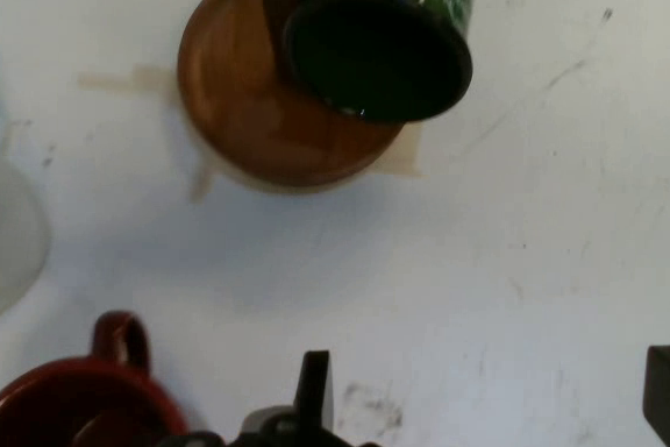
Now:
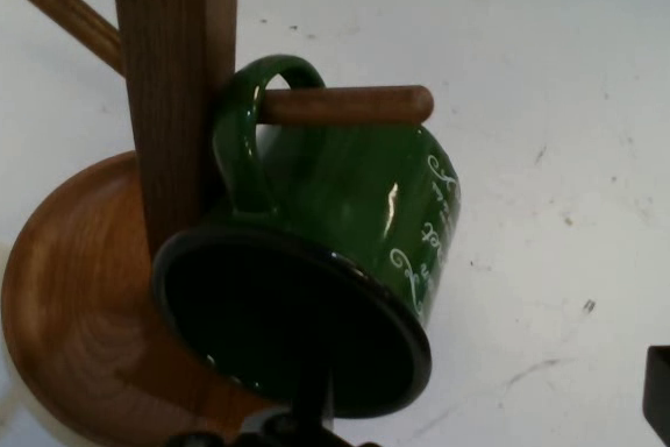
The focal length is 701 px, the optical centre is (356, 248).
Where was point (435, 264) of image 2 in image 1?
out of view
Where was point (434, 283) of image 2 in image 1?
[467, 9]
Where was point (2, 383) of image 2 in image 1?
[199, 154]
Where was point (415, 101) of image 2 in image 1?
out of view
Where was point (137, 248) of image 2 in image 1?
[257, 47]
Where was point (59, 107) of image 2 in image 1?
out of view
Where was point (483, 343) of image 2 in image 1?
[525, 63]
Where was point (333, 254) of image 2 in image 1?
out of view
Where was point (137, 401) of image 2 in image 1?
[287, 149]
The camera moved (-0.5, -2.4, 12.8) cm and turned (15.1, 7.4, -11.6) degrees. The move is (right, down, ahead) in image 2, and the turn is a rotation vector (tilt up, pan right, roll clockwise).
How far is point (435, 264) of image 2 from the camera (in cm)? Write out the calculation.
Same point in image 1: out of view, so can't triangulate
Depth by eye: about 22.0 cm
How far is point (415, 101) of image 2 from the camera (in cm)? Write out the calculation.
Same point in image 1: out of view, so can't triangulate
Depth by eye: about 17.4 cm
